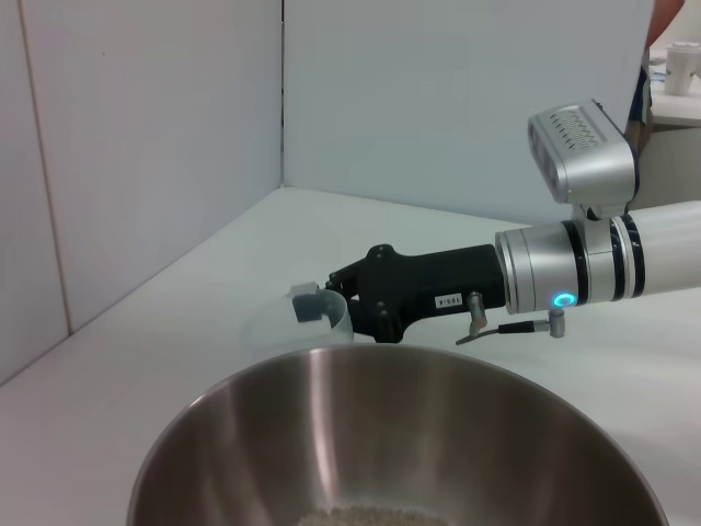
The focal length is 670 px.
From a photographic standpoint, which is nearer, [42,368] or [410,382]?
[410,382]

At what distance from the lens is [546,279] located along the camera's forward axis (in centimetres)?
42.5

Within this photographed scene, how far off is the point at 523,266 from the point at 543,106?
1.203 ft

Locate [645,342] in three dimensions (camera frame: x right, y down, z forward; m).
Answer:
(0.251, 0.064, 0.560)

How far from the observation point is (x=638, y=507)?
0.293 metres

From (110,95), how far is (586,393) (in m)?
0.423

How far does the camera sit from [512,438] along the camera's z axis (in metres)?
0.361

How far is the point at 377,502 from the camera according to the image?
380 mm

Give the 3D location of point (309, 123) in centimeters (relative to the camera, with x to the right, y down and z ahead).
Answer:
(-4.2, -17.7, 82.6)

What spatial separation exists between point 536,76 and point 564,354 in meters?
0.331

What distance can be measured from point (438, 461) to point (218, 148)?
43.2 cm

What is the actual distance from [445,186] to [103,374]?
466mm

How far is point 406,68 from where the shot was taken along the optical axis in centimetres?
76.1

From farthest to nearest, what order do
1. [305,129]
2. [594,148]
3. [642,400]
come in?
1. [305,129]
2. [642,400]
3. [594,148]

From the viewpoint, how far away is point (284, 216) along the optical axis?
77.9 centimetres

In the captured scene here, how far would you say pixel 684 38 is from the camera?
1982mm

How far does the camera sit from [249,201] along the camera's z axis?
78.8 cm

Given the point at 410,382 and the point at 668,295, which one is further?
the point at 668,295

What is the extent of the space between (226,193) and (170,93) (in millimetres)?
157

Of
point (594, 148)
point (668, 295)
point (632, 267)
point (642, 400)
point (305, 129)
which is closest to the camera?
point (594, 148)

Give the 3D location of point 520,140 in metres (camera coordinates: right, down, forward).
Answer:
(0.200, -0.141, 0.754)

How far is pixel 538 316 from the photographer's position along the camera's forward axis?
0.590 m

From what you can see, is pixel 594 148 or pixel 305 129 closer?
pixel 594 148
